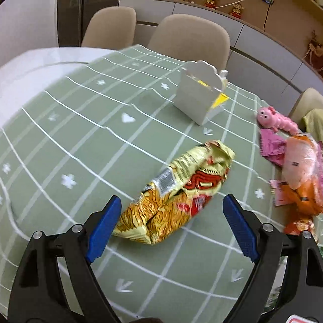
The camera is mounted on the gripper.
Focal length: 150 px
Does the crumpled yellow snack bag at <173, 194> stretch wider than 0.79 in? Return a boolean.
true
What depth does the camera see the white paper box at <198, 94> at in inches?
approx. 6.9 in
